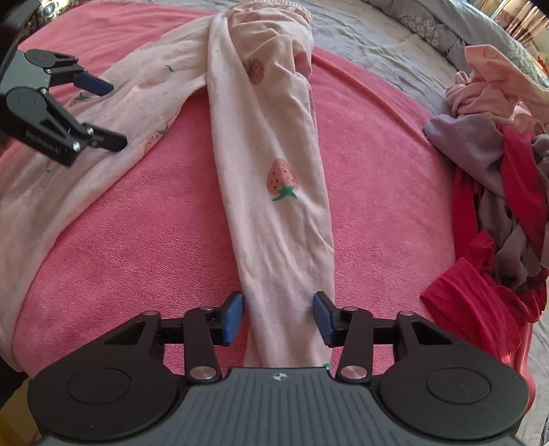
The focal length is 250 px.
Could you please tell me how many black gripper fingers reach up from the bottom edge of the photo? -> Two fingers
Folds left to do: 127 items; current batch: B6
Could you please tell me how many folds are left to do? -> There are 127 items left to fold.
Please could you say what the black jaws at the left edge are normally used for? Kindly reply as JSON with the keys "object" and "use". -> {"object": "robot gripper", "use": "grasping and moving objects"}
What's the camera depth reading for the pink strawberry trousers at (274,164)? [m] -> 0.156 m
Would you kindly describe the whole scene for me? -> A pale pink garment with a strawberry print is spread out on a deeper pink cloth. Crumpled red, pink and greyish fabrics lie to the right, and grey bedding is visible at the top. Black robot gripper parts with blue tips appear at the left and bottom edges.
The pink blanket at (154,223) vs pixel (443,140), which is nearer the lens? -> the pink blanket at (154,223)
